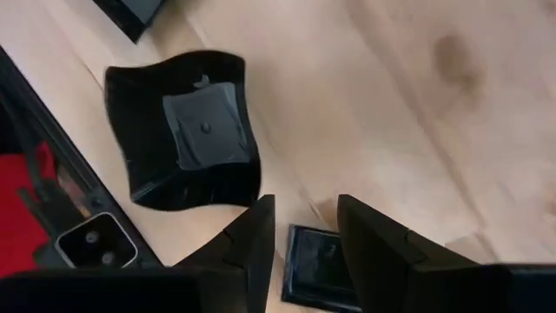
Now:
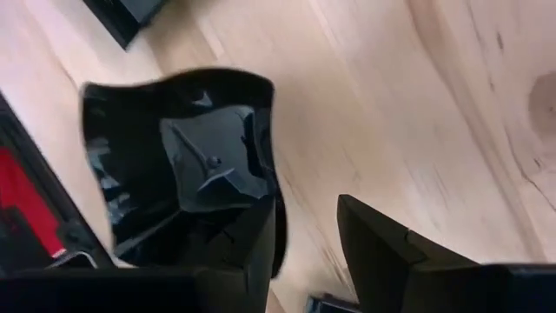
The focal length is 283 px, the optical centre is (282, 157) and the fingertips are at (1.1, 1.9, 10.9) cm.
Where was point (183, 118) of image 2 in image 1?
[180, 95]
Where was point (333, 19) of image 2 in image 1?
[291, 13]
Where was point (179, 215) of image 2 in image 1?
[179, 173]
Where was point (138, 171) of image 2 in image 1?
[148, 139]
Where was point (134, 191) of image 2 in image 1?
[145, 154]
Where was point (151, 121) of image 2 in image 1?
[156, 98]
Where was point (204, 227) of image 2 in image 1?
[199, 180]
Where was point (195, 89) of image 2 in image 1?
[187, 69]
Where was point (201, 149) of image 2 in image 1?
[196, 119]
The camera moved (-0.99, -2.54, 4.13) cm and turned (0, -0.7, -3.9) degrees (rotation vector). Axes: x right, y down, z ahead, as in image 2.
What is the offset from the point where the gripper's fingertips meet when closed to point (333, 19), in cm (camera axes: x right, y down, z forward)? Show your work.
Same point in image 1: (291, 13)
Lens distortion: small
With the camera's turn undone = (291, 13) rotated by (0, 0.7, 3.9) degrees = (304, 14)
Shift in x = 304 - 333 = -29 px
Pixels from centre = 304 - 282 = 22 px
Depth = (focal length * move right - pixels from centre * move ahead) / shift = (283 * (-0.99) - 22 * 4.13) / (-29) = (-280.17 - 90.86) / (-29) = -371.03 / (-29) = 12.8 cm
Right of the camera = (x - centre x) * depth / focal length = (333 - 282) * 12.8 / 283 = 2.3 cm
Down from the camera = (y - centre y) * depth / focal length = (19 - 157) * 12.8 / 283 = -6.2 cm
From the fingertips = (right, down, depth) - fingertips = (2.3, -6.2, 12.8) - (1.1, 1.9, 10.9) = (1.2, -8.1, 1.9) cm
Is that point where the fingertips would close? no
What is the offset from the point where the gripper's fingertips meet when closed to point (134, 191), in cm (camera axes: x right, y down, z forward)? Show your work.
Same point in image 1: (145, 154)
Lens distortion: small
With the camera's turn undone = (145, 154) rotated by (0, 0.7, 3.9) degrees = (150, 145)
Shift in y = 145 - 191 = -46 px
Pixels from centre = 145 - 157 = -12 px
Depth = (focal length * move down - pixels from centre * move ahead) / shift = (283 * (-2.54) - (-12) * 4.13) / (-46) = (-718.82 - (-49.56)) / (-46) = -669.26 / (-46) = 14.5 cm
Right of the camera = (x - centre x) * depth / focal length = (134 - 282) * 14.5 / 283 = -7.6 cm
Down from the camera = (y - centre y) * depth / focal length = (191 - 157) * 14.5 / 283 = 1.7 cm
From the fingertips = (right, down, depth) - fingertips = (-7.6, 1.7, 14.5) - (1.1, 1.9, 10.9) = (-8.7, -0.2, 3.6) cm
Is that point where the fingertips would close? no
